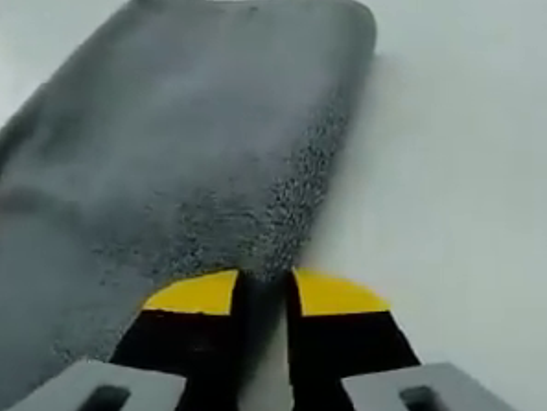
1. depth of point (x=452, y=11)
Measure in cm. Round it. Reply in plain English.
I'd say 23 cm.
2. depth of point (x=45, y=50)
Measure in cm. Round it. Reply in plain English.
I'd say 26 cm.
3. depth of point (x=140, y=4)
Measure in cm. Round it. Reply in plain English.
I'd say 22 cm.
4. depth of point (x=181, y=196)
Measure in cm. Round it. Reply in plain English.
I'd say 15 cm.
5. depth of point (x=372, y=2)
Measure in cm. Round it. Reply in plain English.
I'd say 24 cm.
